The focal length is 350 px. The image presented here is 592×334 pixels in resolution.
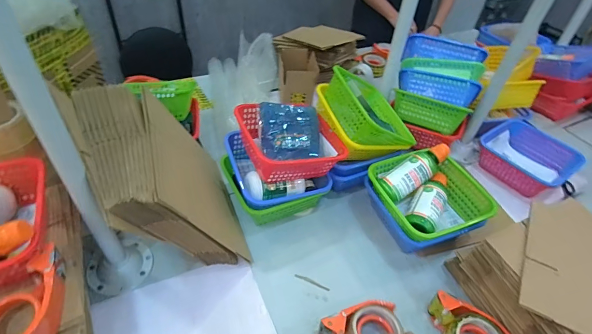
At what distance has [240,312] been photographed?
0.689 metres

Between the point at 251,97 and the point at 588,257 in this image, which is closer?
the point at 588,257

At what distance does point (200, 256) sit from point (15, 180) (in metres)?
0.357

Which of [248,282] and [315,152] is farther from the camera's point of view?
[315,152]

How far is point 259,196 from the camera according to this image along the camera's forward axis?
2.537 feet

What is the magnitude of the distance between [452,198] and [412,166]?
0.146 meters

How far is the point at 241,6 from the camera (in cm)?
176.9

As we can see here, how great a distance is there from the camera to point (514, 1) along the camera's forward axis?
207.5 cm

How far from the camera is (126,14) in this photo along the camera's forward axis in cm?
150.1

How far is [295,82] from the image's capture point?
112.9cm

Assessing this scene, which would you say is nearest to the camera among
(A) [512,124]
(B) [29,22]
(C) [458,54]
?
(B) [29,22]

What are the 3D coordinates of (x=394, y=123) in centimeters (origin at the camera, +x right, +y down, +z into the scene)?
(26.7, -11.9, 95.6)

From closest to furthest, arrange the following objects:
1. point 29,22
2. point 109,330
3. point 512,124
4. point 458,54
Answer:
1. point 109,330
2. point 29,22
3. point 458,54
4. point 512,124

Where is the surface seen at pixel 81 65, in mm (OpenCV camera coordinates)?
(-545, -257, 873)

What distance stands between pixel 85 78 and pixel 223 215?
524 mm

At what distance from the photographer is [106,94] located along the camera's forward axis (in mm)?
710

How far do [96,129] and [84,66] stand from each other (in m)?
0.370

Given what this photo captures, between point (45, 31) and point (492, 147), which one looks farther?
point (492, 147)

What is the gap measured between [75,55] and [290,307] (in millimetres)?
785

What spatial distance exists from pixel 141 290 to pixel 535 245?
865mm

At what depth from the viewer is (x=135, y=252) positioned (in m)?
0.756

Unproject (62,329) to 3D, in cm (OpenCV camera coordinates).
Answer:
(-33.2, 23.0, 49.5)

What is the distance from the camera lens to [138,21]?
1544 mm
